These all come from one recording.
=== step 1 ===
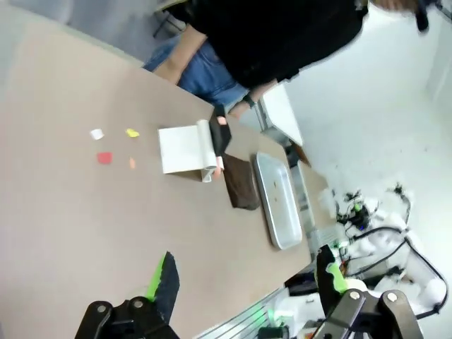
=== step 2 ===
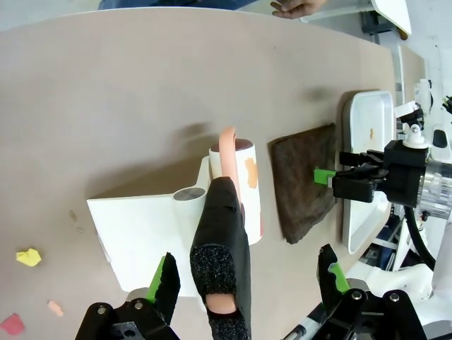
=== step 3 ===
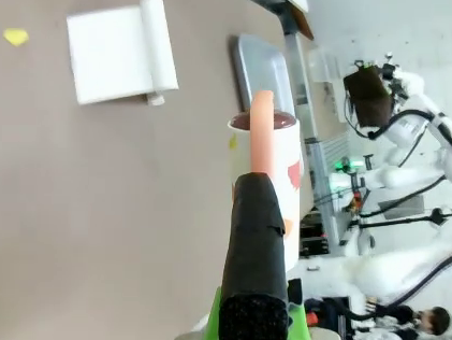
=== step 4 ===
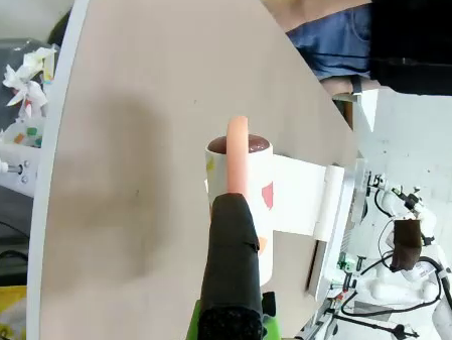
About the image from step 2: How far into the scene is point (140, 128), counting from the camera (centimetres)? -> 22.5 cm
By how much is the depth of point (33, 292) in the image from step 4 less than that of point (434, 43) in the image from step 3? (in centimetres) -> 301.7 cm
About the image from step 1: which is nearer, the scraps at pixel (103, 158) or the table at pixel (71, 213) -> the table
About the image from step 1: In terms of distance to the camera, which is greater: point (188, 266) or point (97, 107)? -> point (188, 266)
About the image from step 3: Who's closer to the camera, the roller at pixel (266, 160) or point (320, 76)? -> the roller at pixel (266, 160)
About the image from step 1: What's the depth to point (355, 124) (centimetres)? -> 360.5 cm
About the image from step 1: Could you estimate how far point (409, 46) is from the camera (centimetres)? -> 216.4 cm
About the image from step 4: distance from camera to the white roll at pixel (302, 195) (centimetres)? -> 50.4 cm
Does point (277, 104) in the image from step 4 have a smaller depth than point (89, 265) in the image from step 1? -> no
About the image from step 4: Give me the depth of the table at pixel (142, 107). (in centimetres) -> 25.5 cm
